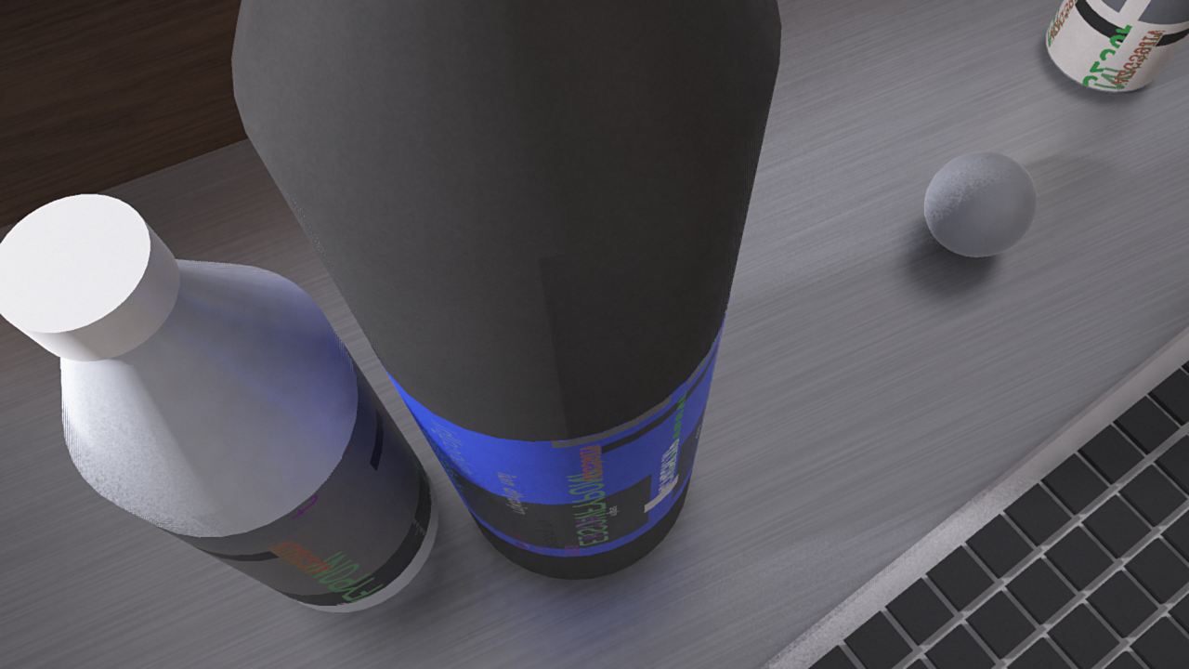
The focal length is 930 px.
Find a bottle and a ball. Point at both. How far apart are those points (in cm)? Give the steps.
Bottle: at (219, 407), depth ≈ 20.2 cm
Ball: at (980, 203), depth ≈ 35.9 cm
Difference in the image plane ≈ 24.0 cm
Depth difference = 35.9 − 20.2 = 15.7 cm
Total distance = √(difference in the image plane² + depth difference²) = √(24.0² + 15.7²) = 28.7 cm
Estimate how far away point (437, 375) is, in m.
0.176
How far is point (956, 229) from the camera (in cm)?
36.7
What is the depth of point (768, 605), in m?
0.334
